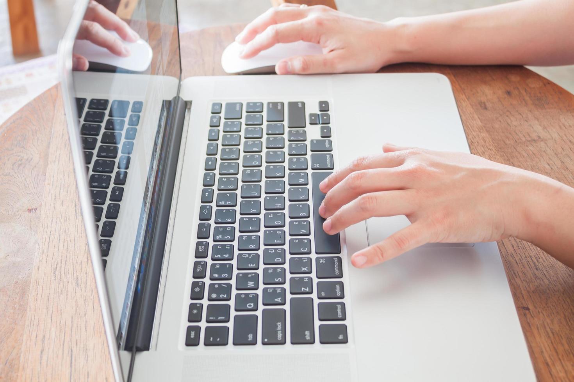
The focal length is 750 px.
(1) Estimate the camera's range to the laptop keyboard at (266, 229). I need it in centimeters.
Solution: About 74.6 centimeters
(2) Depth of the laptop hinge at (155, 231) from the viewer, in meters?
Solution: About 0.732 meters
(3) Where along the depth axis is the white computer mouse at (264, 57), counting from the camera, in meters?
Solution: About 0.941 meters
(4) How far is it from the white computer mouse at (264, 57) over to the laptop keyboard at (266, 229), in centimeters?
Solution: About 28.4 centimeters
